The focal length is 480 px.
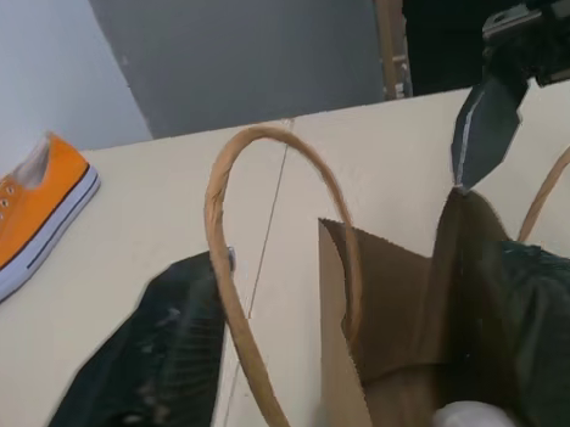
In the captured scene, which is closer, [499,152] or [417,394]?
[499,152]

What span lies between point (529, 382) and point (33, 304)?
49.4 centimetres

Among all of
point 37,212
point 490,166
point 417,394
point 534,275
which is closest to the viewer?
point 534,275

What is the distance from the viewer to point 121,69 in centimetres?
92.6

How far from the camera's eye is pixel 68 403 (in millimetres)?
64

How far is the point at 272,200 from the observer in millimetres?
507

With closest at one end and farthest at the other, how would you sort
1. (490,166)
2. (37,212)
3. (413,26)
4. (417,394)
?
(490,166), (417,394), (37,212), (413,26)

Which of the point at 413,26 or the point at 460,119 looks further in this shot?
the point at 413,26

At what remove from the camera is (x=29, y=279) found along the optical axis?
20.15 inches

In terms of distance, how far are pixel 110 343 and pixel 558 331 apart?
66 mm

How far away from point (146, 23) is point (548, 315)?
94.7 centimetres

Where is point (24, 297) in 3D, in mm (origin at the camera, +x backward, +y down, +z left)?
(-490, 83, 254)

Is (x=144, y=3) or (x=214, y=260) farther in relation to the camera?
(x=144, y=3)

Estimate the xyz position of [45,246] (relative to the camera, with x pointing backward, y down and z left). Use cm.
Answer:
(-53.0, 3.5, 25.3)

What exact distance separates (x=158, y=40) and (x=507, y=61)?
0.830 meters

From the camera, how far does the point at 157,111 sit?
0.979 metres

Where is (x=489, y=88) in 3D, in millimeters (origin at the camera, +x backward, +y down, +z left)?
(-187, -51, -82)

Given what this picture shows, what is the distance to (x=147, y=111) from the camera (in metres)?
0.976

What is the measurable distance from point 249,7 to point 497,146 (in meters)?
0.832

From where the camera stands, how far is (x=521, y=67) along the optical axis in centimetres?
19.7

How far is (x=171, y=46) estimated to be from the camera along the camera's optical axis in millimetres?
925

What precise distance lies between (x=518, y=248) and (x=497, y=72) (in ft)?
0.421

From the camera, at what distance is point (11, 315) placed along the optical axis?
472 millimetres
